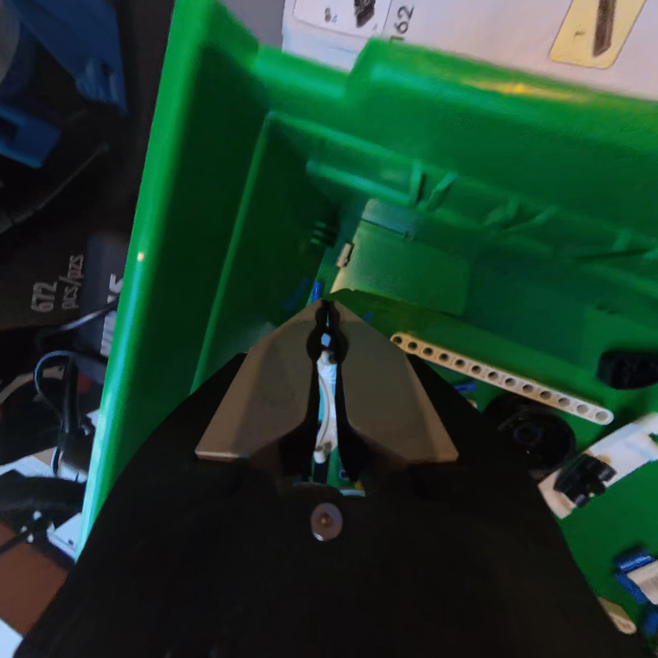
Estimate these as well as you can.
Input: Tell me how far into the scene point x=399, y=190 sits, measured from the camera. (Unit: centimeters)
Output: Approximately 8.5 centimeters.
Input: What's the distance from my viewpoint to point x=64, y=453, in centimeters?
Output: The depth is 12.4 centimeters.
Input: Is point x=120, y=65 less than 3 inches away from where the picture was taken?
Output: no
